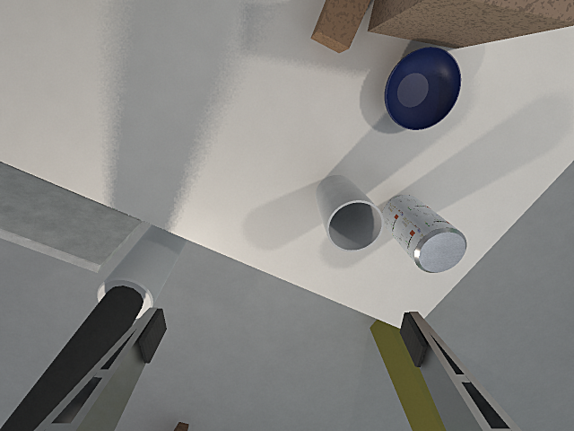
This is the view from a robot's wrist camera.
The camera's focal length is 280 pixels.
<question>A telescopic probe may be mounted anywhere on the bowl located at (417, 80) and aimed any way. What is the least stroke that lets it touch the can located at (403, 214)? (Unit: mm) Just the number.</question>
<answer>102</answer>
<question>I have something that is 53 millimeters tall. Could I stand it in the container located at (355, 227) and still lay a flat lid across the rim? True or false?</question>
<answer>True</answer>
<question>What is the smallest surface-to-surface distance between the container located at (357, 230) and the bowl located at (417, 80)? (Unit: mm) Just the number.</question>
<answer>95</answer>
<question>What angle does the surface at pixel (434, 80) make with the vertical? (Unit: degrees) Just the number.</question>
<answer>60</answer>
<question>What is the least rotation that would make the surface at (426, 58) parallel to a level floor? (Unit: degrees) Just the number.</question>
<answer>42</answer>
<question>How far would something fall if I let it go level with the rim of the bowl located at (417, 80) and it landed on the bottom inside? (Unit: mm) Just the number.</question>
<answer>29</answer>
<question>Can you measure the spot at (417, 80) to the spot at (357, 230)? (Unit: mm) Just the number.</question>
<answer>215</answer>
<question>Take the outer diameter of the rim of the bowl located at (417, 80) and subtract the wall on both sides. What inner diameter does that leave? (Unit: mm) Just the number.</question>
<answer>93</answer>
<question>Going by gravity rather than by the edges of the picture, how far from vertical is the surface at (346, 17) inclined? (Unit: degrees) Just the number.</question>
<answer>90</answer>
